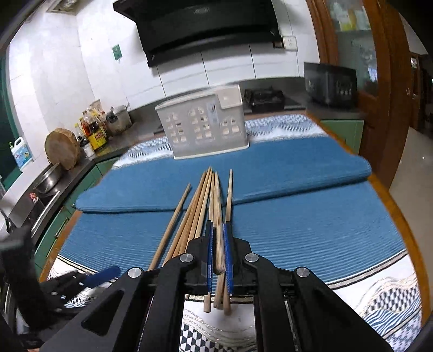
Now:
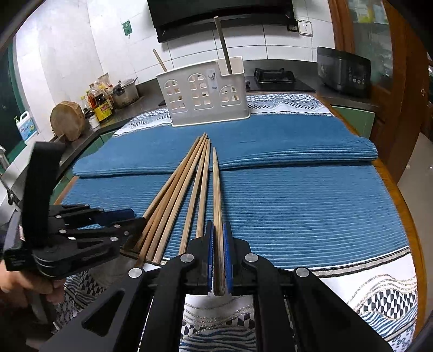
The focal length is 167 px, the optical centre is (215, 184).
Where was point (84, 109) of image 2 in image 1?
[78, 137]
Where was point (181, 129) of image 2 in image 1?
[183, 161]
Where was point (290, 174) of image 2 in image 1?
[295, 202]
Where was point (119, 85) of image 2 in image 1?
[112, 112]
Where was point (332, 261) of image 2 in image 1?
[339, 275]
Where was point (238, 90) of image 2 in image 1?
[237, 120]
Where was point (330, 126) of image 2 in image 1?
[325, 148]
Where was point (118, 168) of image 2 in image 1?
[126, 204]
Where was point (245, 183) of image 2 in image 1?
[256, 216]
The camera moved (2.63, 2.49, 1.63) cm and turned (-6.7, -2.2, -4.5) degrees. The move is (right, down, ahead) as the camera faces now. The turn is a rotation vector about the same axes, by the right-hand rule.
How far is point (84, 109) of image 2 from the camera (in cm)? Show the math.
In image 1: (78, 137)
Lens distortion: too large to triangulate
Depth by eye ≈ 76.5 cm
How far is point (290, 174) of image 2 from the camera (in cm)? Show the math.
In image 1: (295, 202)
Lens distortion: too large to triangulate
Depth by eye ≈ 21.6 cm
